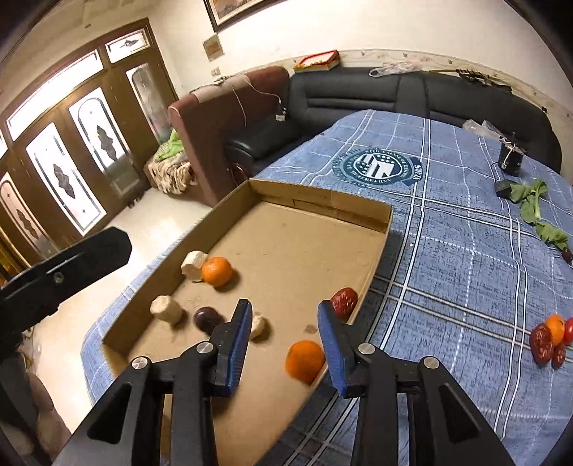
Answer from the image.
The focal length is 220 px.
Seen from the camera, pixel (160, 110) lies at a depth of 249 centimetres.
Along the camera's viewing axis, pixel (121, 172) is 235 centimetres out.
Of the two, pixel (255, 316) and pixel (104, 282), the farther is pixel (104, 282).
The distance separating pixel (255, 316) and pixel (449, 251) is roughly 21 centimetres.
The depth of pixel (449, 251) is 19 centimetres.
